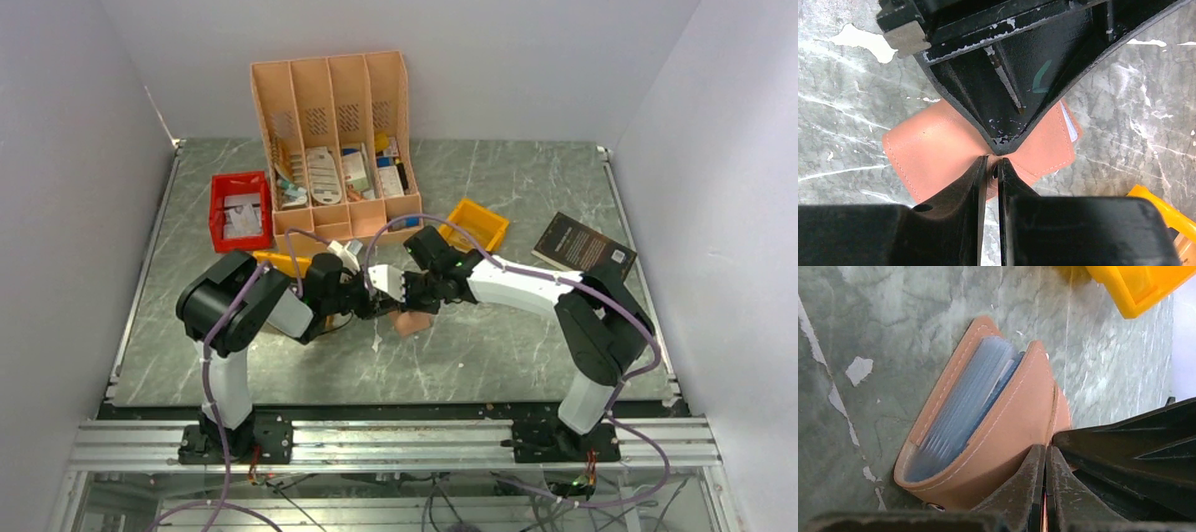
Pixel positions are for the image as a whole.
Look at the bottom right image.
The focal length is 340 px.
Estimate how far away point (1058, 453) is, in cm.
13.4
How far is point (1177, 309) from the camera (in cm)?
63.5
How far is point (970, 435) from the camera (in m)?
0.12
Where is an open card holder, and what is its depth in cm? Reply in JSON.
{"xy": [988, 434], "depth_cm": 11.5}
